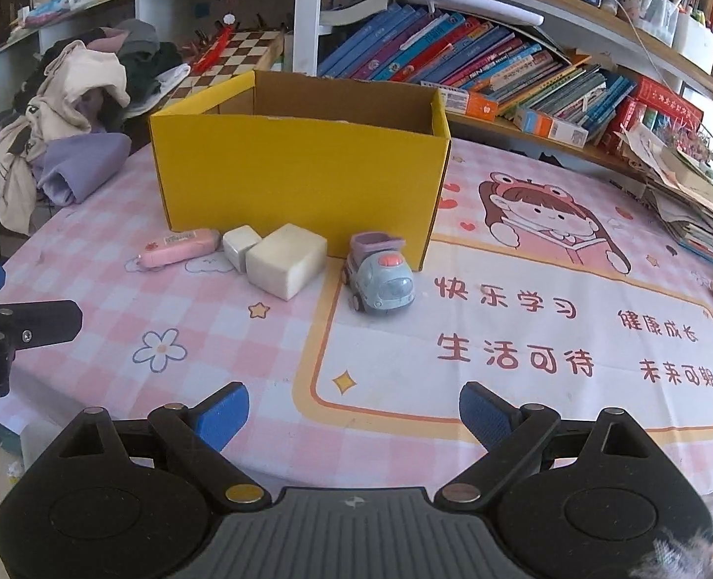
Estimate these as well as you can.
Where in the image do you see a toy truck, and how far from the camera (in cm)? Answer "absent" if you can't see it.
(379, 279), 24.8 centimeters
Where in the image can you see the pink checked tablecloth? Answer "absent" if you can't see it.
(276, 359)
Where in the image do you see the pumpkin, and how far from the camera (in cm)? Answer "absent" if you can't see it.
absent
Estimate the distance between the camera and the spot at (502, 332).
That's 26.8 centimeters.
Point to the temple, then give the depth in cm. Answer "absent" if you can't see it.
absent
